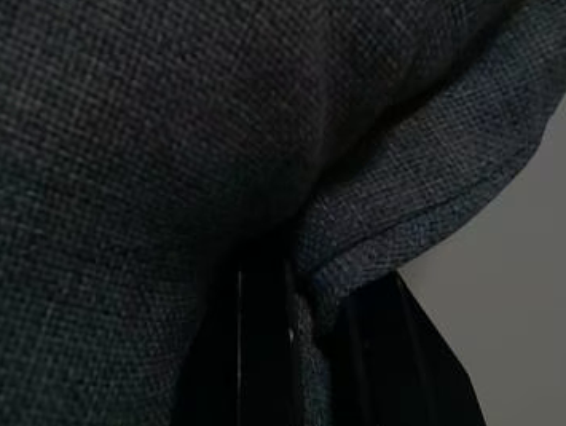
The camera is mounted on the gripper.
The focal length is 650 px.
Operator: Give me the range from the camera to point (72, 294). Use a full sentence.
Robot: Looking through the camera, point (72, 294) is about 66 mm away.
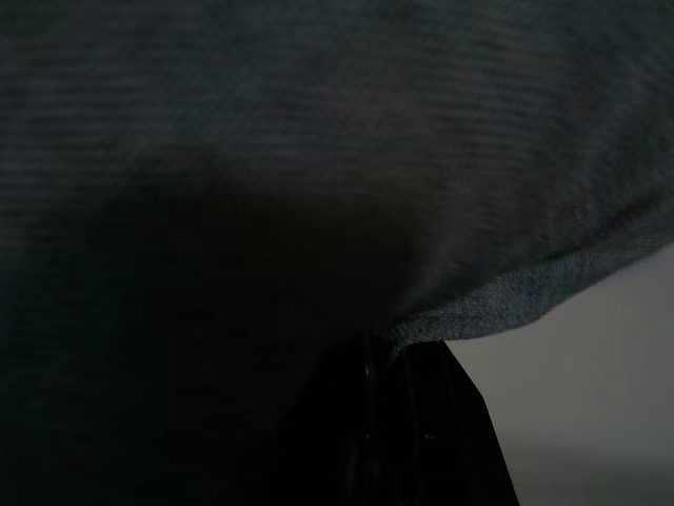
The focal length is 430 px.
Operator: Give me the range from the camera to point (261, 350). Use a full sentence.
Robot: Looking through the camera, point (261, 350) is about 75 mm away.
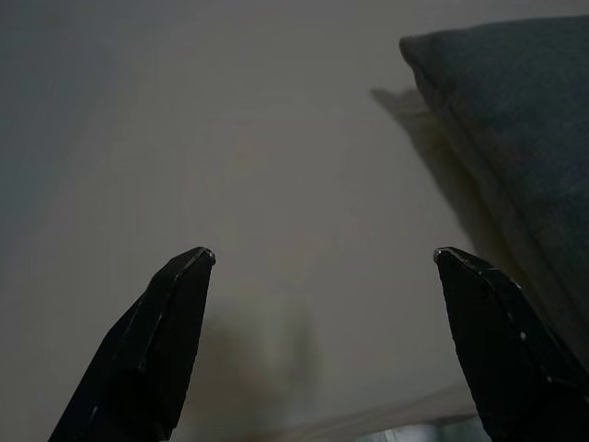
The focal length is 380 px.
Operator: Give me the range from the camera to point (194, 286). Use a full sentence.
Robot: Looking through the camera, point (194, 286) is about 96 mm away.
